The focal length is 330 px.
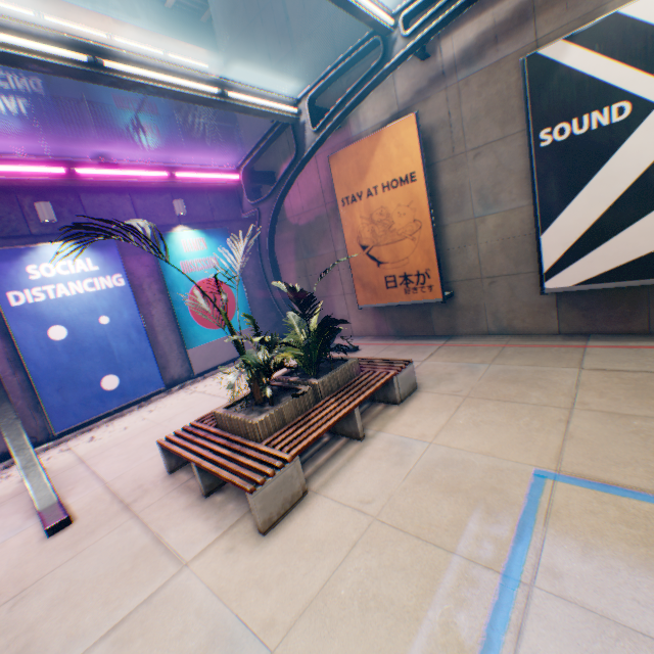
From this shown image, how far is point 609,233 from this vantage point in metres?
5.87

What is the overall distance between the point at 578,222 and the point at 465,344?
345 cm

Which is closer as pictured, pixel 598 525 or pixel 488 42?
pixel 598 525

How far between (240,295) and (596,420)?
1003 centimetres

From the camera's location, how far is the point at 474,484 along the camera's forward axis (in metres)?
3.75

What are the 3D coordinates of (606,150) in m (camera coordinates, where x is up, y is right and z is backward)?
(3.01, 4.77, -5.59)

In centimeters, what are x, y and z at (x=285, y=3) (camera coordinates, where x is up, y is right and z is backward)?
(940, -120, -950)

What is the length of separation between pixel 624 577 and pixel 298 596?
263 centimetres

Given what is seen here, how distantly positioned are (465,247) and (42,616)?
9523mm

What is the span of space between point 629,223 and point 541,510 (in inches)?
211

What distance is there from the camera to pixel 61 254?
7875 millimetres

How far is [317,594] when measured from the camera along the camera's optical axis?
9.59ft

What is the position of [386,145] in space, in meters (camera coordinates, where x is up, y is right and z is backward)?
(4.42, 1.46, -7.97)

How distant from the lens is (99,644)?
2.92m

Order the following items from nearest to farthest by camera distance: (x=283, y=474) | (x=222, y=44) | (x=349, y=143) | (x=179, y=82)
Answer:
1. (x=283, y=474)
2. (x=179, y=82)
3. (x=349, y=143)
4. (x=222, y=44)

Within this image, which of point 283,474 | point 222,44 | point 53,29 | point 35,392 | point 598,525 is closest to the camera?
point 598,525

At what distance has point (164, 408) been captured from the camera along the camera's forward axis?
8.62 metres

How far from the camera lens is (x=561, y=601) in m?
2.46

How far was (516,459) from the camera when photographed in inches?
157

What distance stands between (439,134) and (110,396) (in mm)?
10629

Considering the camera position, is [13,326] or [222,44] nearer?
[13,326]

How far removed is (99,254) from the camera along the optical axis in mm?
8445
